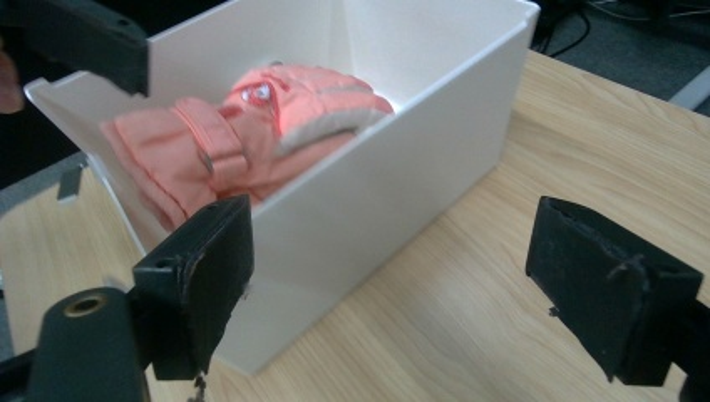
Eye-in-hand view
what depth is the spot at x=612, y=131 at
=> approx. 35.2 centimeters
In this image, is the white bin at x=394, y=168 over 30 centimeters away from the camera?
=> no
In this image, which is closer: the spot at x=337, y=74 or the pink padded garment at x=252, y=133?
=> the pink padded garment at x=252, y=133
Which is farther away in this picture, the spot at x=233, y=121 or the spot at x=412, y=297?
=> the spot at x=412, y=297
Relative to the camera, is the spot at x=650, y=74 farther off than the spot at x=282, y=386?
=> yes
Range to the spot at x=72, y=97?
=> approx. 27.0 centimeters
Please compute the straight-line distance between the white bin at x=394, y=168 and the pink padded garment at x=252, y=133.
=> approx. 9.8 centimeters
In three-dimensional space, how far apart are the spot at x=72, y=97 and the spot at x=233, y=121?
=> approx. 13.6 centimeters
